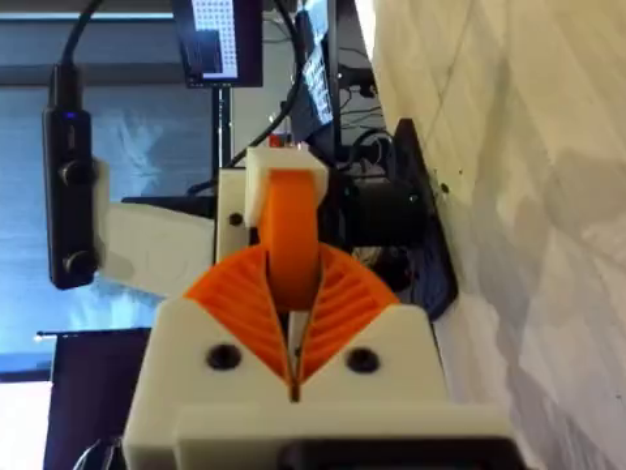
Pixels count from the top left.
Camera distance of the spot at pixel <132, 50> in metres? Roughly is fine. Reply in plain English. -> 2.5 m or so.
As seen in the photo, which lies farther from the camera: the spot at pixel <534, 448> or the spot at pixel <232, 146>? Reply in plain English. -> Probably the spot at pixel <232, 146>.
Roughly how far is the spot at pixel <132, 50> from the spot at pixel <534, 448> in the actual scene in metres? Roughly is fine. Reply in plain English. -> About 2.7 m apart.
